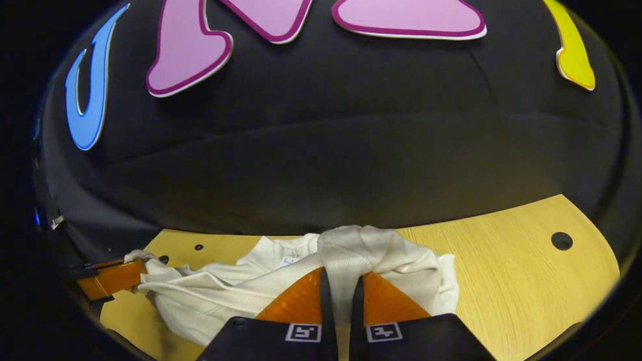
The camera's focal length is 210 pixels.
The estimated depth of the spot at <223, 53> from the camera is 0.147 m.
Looking through the camera, the spot at <324, 223> is about 0.346 m away.
The spot at <391, 155> sits 0.233 m from the camera.
From the lens, the spot at <191, 148> is about 0.238 m away.
The camera sees the spot at <340, 201> at a depth of 0.298 m.
The spot at <244, 161> and the spot at <340, 201> are 0.146 m apart.
Measured from the camera, the closer of the spot at <244, 161> and the spot at <412, 137> is the spot at <412, 137>.
